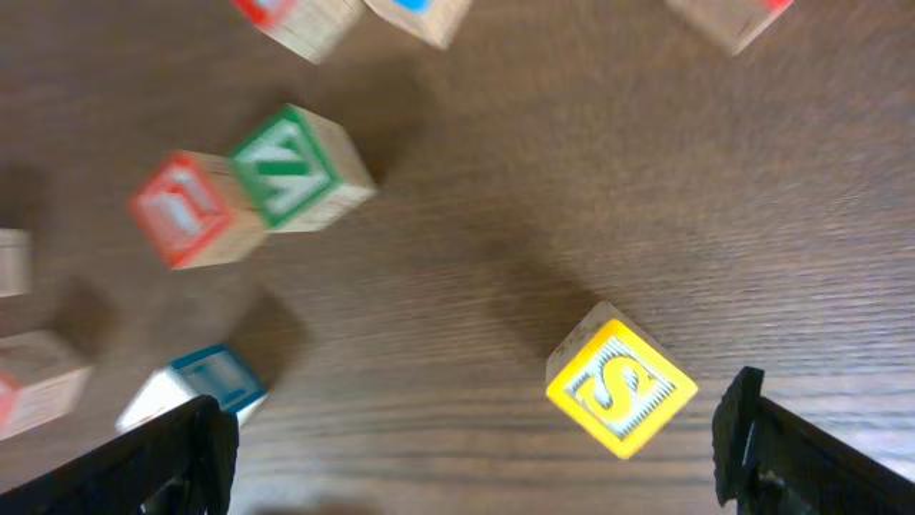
Which has less clearance from the photo's bottom edge, the plain wooden cube at column 46, row 371 or the green-faced cube at column 300, row 169?
a. the plain wooden cube b. the green-faced cube
Answer: a.
When pixel columns are numbered from the left, which object has the smaller column index, the plain wooden cube at column 46, row 371 or the yellow-faced cube at column 618, row 386?
a. the yellow-faced cube b. the plain wooden cube
Answer: b.
Which of the plain wooden cube at column 46, row 371 or the green-faced cube at column 300, row 169 would a wiper moving upward from the image's bottom border reach sooner?
a. the green-faced cube b. the plain wooden cube
Answer: b.
